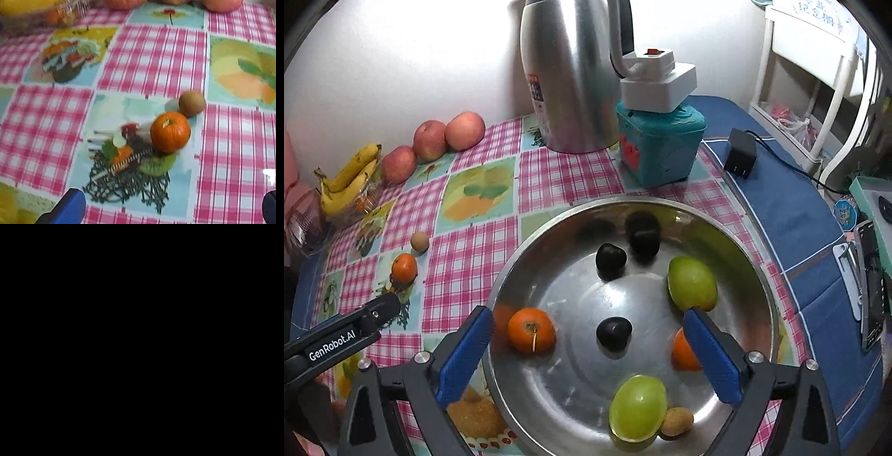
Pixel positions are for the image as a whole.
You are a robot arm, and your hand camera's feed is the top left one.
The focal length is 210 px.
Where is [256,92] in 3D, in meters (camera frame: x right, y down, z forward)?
(0.136, -0.025, 0.218)

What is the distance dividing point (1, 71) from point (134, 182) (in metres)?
0.274

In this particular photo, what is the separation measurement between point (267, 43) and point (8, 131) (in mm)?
377

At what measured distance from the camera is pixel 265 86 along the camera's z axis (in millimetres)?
220

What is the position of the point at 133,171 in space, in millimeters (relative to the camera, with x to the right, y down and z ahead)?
(-5, 55, 192)

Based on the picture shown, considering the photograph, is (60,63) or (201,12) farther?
(201,12)

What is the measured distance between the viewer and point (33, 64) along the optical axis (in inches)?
11.13

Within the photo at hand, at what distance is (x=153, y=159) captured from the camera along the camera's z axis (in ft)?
0.641

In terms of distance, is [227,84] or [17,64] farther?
[17,64]

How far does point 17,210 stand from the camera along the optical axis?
0.595 ft

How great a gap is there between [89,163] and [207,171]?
0.371 ft

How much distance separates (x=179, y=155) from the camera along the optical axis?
19.4 cm

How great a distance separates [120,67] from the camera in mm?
256

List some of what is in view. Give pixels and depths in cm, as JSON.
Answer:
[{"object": "chequered pink tablecloth", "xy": [238, 146], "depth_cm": 19.0}, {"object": "loose orange mandarin", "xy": [170, 131], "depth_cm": 17.7}, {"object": "loose brown kiwi", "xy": [192, 102], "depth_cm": 19.9}]

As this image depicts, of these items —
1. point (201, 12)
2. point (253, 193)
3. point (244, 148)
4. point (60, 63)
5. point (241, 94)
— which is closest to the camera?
point (253, 193)

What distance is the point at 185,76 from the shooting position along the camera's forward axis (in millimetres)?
238

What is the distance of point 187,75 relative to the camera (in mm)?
238

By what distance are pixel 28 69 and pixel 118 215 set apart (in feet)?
0.772
